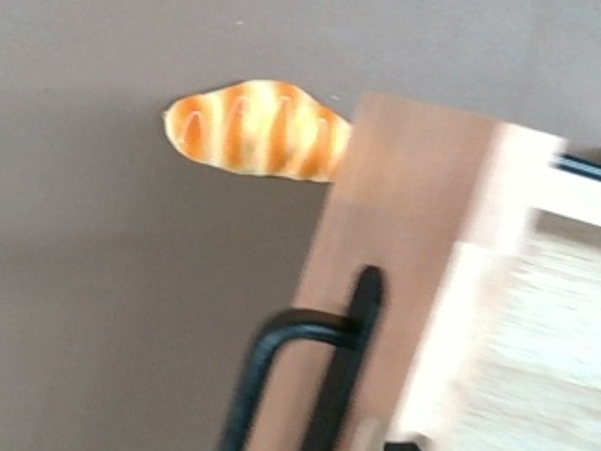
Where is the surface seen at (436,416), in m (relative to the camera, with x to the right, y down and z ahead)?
(0.037, 0.052, 0.206)

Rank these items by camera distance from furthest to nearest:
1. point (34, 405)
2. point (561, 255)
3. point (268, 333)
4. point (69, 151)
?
1. point (34, 405)
2. point (69, 151)
3. point (561, 255)
4. point (268, 333)

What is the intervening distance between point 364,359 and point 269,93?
255 millimetres

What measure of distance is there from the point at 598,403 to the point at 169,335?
28.4 cm

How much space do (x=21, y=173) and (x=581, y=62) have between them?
39.3cm

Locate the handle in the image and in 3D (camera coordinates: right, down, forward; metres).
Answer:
(240, 429), at (-0.021, 0.070, 0.249)

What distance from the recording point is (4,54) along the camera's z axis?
0.446 m

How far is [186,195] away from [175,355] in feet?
0.383

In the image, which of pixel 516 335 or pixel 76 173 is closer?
pixel 516 335

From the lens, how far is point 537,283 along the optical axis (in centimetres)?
31.6

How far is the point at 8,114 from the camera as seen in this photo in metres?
0.455

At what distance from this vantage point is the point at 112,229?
0.486 meters

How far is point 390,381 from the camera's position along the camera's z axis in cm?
21.6

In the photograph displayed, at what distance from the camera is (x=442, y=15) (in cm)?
49.4

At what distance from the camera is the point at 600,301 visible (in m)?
0.323

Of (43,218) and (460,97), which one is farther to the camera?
(460,97)

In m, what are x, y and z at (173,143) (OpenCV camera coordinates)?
(-0.087, -0.055, 0.480)

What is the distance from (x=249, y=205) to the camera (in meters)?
0.499
